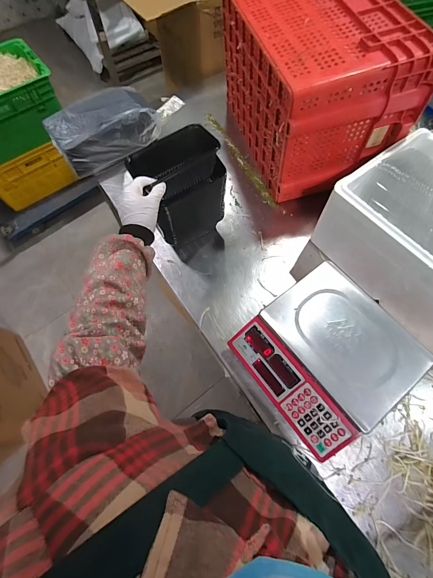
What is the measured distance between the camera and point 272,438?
42.2 centimetres

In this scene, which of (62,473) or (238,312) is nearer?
(62,473)

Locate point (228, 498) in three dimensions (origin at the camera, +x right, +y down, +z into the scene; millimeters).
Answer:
(10, 185, 269)

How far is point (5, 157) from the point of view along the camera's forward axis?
1.480m

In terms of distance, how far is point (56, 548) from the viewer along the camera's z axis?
0.562 ft

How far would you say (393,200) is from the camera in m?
0.671

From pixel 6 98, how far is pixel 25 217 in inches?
25.88

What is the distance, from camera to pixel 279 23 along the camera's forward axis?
0.646 m

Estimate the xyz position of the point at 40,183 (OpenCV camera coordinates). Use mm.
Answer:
(-1055, -636, 1698)

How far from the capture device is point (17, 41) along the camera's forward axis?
4.691 feet

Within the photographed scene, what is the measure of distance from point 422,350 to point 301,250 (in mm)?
372

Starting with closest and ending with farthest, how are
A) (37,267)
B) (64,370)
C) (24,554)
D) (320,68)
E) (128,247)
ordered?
(24,554) < (64,370) < (128,247) < (320,68) < (37,267)

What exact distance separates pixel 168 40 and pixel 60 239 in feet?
4.000

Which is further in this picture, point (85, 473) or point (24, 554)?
point (85, 473)

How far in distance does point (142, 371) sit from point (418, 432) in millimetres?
1188

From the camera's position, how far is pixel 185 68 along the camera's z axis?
3.876 ft

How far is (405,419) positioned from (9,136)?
194.6cm

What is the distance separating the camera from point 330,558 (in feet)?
0.925

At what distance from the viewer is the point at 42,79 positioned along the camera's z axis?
4.357 feet

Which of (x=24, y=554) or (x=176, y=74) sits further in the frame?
(x=176, y=74)

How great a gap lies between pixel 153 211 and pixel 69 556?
1.474 ft

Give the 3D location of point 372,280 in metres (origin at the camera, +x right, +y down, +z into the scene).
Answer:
(0.389, -0.024, 0.732)

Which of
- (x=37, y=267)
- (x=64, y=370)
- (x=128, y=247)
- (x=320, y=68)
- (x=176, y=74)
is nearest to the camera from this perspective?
(x=64, y=370)
